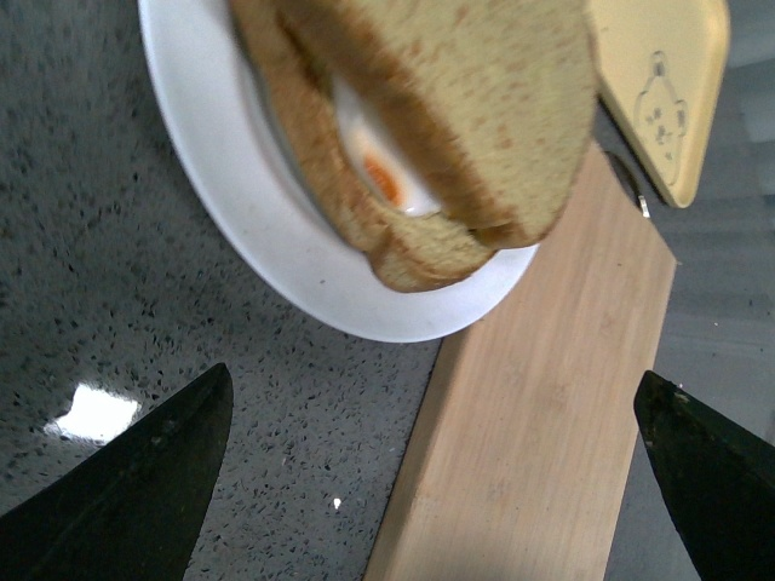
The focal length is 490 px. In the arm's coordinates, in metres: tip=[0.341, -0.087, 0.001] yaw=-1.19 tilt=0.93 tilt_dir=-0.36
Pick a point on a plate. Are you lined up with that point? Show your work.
Plate: pixel (227, 148)
Where the gripper would land if lowered vertically: (232, 367)
Offset right in the picture ≈ -0.021 m
Offset up in the picture ≈ 0.064 m
Picture right, in the arm's axes = (cos(yaw), sin(yaw)) = (cos(-1.19), sin(-1.19)) = (0.372, -0.928)
Picture up, in the arm's axes = (-sin(yaw), cos(yaw)) = (0.928, 0.372)
Move = offset right × picture right + offset up × picture up = -0.021 × (0.372, -0.928) + 0.064 × (0.928, 0.372) = (0.052, 0.043) m
New position = tip + move = (0.341, -0.087) + (0.052, 0.043) = (0.393, -0.044) m
Distance to move = √(0.052² + 0.043²) = 0.067 m
Lined up (within 0.02 m)? 0.067 ≥ 0.02, so no
